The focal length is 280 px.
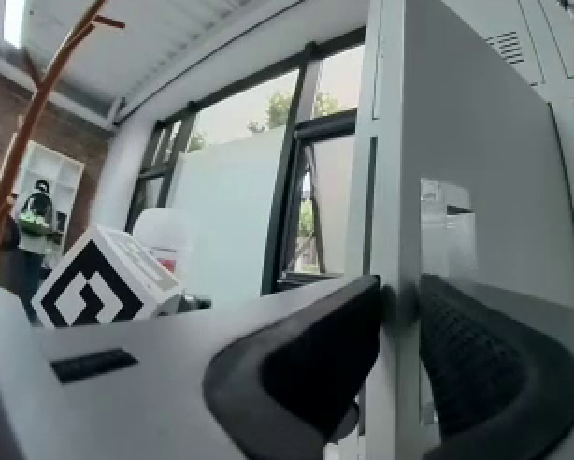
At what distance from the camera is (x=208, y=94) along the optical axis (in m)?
2.61

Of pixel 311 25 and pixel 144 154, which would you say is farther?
pixel 144 154

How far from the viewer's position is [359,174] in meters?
0.39

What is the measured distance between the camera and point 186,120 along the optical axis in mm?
2834

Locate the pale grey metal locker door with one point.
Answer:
(470, 165)

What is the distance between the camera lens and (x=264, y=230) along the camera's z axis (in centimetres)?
169.2

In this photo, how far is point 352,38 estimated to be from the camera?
1438mm

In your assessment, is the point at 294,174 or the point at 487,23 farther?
the point at 294,174

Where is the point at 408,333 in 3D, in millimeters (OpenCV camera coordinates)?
(46, 45, 113)

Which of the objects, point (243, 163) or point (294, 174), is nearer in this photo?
point (294, 174)

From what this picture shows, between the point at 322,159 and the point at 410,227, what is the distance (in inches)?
58.81

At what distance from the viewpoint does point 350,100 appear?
1.42 meters

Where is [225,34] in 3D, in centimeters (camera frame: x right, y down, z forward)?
(-55.9, -136.2, 184.8)

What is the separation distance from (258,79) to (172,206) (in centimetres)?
135.3

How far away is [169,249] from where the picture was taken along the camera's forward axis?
1.29 meters

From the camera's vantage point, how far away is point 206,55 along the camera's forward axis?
213.1 centimetres

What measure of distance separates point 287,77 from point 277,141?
53.7 cm

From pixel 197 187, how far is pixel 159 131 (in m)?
1.61
